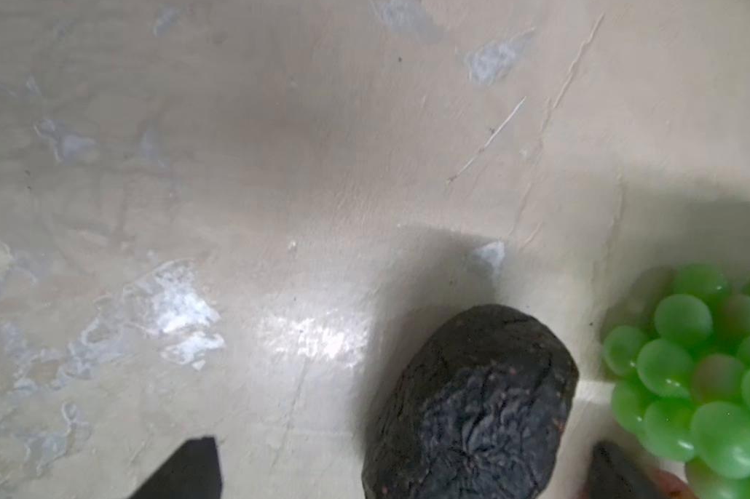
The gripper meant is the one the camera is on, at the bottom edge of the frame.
The axial distance from the jaws to the dark pebbled pear-shaped avocado seen at (472, 417) is 4.0 centimeters.
The off-center distance of the dark pebbled pear-shaped avocado seen at (472, 417) from the gripper centerline is 2.2 centimeters right.
